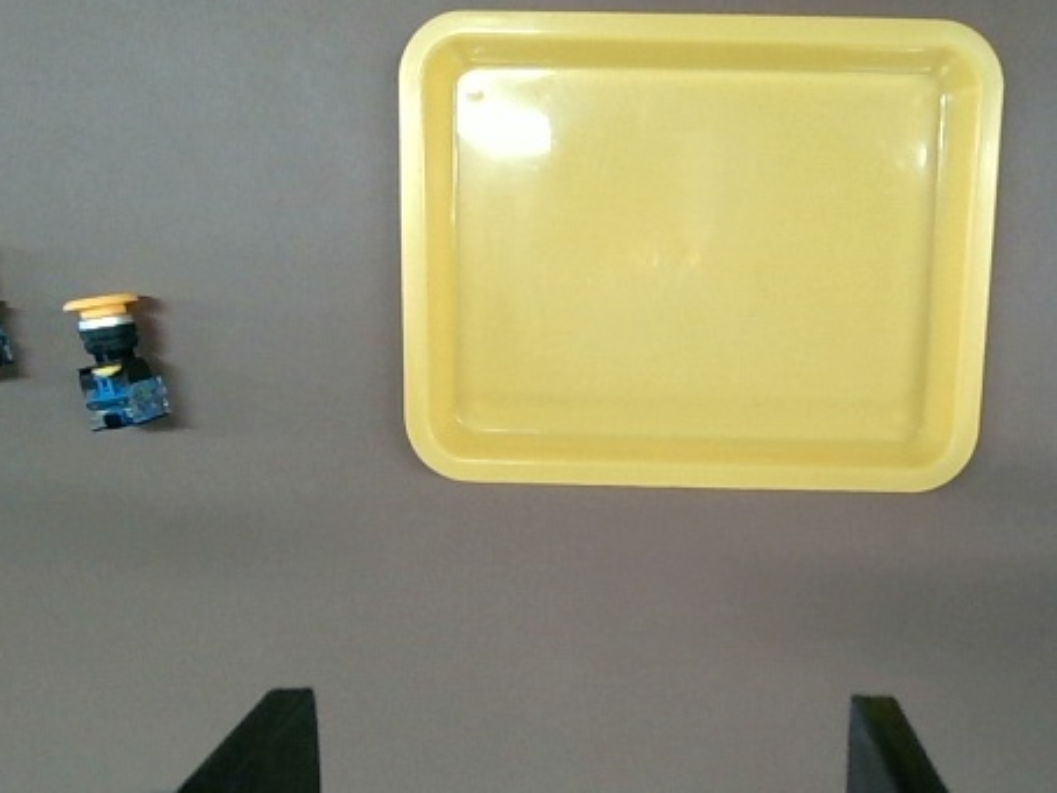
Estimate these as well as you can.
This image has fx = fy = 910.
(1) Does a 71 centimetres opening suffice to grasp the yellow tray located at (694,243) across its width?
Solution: yes
